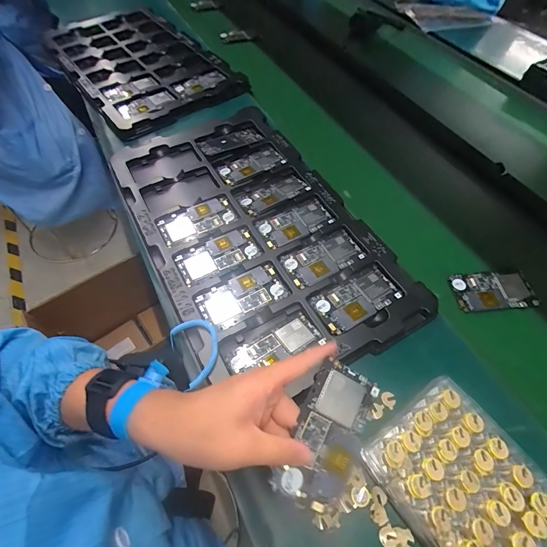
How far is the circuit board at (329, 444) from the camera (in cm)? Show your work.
Edge pixels: (353, 371), (298, 503)
Real span ≈ 13.5 cm
Span in pixels = √((353 − 298)² + (503 − 371)²) = 143 px
Focal length ≈ 320 px
Distance from the camera = focal length × real span ÷ span in pixels = 320 × 13.5 ÷ 143 = 30.2 cm
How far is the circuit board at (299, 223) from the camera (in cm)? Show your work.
Edge pixels: (262, 237), (327, 209)
Real span ≈ 11.9 cm
Span in pixels = √((327 − 262)² + (237 − 209)²) = 71 px
Distance from the camera = focal length × real span ÷ span in pixels = 320 × 11.9 ÷ 71 = 53.6 cm
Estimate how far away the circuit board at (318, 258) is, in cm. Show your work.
Edge pixels: (289, 275), (355, 240)
Real span ≈ 11.7 cm
Span in pixels = √((355 − 289)² + (275 − 240)²) = 75 px
Distance from the camera = focal length × real span ÷ span in pixels = 320 × 11.7 ÷ 75 = 49.9 cm
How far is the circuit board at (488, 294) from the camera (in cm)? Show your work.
Edge pixels: (453, 293), (530, 287)
Real span ≈ 11.9 cm
Span in pixels = √((530 − 453)² + (293 − 287)²) = 77 px
Distance from the camera = focal length × real span ÷ span in pixels = 320 × 11.9 ÷ 77 = 49.5 cm
